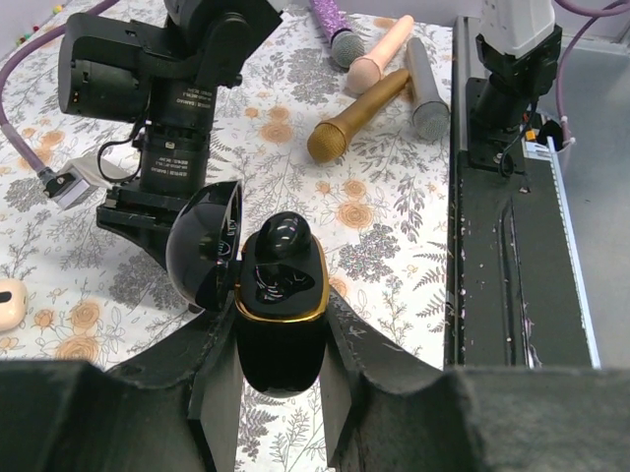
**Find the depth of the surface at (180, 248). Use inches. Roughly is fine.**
Looks like 4 in.

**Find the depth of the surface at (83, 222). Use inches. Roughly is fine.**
Looks like 18 in.

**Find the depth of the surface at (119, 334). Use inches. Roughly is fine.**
Looks like 15 in.

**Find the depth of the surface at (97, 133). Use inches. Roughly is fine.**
Looks like 22 in.

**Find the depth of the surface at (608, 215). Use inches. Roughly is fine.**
Looks like 21 in.

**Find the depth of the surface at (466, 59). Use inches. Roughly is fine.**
Looks like 28 in.

